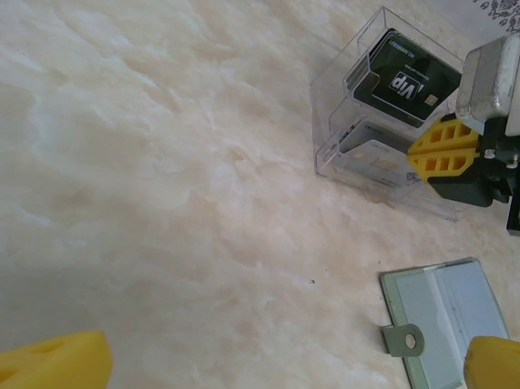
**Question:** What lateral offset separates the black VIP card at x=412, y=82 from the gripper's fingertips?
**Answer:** right: 10.3 centimetres

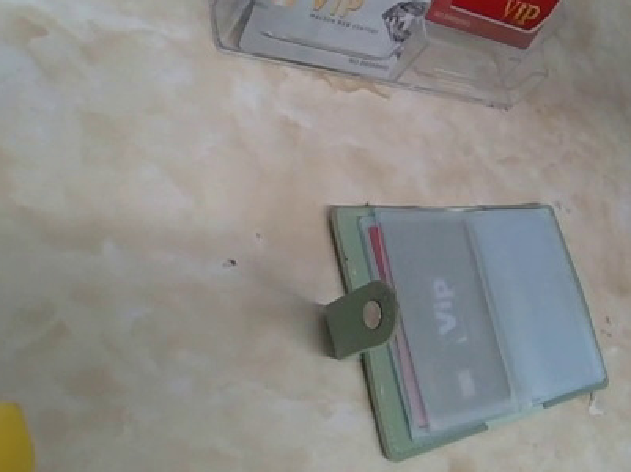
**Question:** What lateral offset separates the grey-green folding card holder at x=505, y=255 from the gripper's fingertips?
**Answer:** right: 8.5 centimetres

